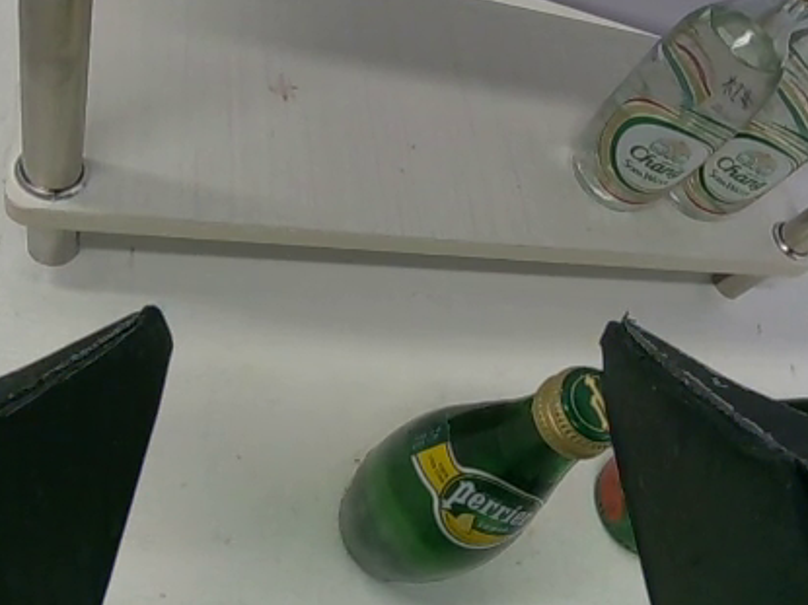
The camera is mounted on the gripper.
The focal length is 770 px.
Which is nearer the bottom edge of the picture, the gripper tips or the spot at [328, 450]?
the spot at [328, 450]
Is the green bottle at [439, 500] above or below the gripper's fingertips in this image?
below
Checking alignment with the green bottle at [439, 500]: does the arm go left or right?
right
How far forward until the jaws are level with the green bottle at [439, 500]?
about 28 mm
